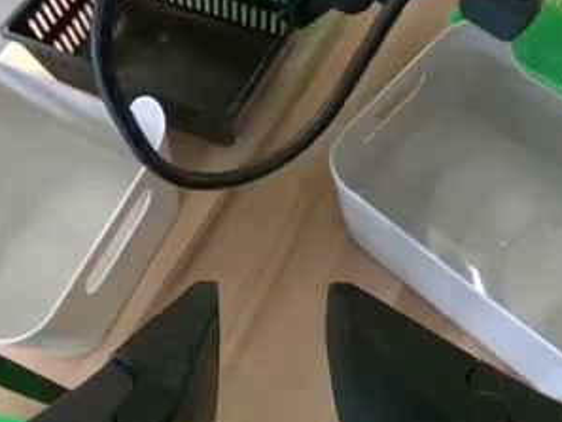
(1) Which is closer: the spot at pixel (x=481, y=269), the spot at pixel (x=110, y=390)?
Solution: spot at pixel (x=110, y=390)
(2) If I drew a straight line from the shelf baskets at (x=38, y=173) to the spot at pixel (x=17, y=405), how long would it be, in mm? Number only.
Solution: 146
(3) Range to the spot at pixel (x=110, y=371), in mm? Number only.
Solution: 70
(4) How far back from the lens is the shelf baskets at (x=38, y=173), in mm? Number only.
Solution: 382
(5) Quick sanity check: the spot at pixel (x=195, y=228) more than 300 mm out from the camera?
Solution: yes
